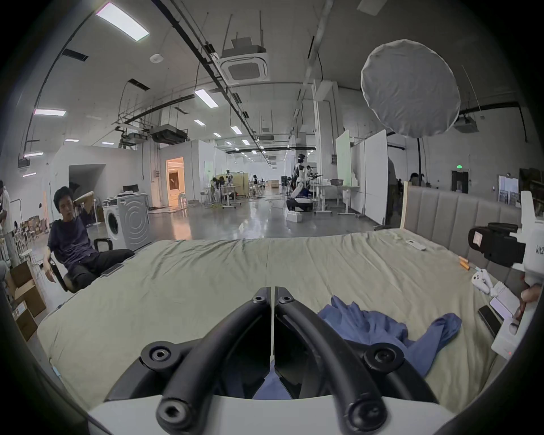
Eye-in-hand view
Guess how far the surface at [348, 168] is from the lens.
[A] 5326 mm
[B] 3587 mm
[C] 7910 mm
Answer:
B
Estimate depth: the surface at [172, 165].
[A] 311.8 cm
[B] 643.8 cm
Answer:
B
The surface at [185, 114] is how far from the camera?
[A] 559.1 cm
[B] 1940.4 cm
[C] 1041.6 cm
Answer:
A
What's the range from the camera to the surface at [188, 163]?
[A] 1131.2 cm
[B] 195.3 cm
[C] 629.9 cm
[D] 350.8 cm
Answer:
C
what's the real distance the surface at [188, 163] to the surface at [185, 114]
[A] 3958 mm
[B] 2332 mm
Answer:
B
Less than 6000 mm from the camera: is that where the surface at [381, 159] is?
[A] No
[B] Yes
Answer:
B
